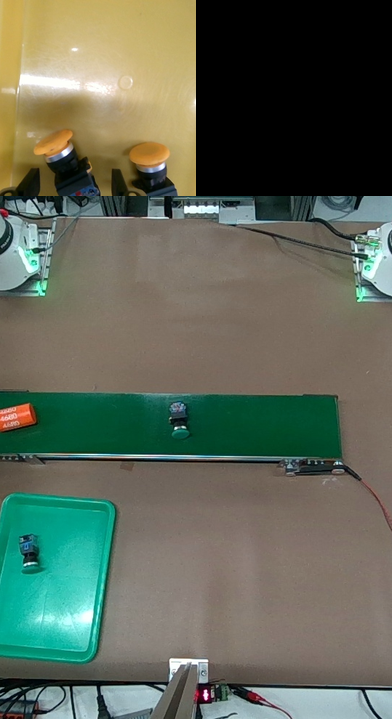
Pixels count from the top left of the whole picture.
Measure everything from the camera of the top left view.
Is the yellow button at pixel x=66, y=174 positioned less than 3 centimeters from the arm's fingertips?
yes
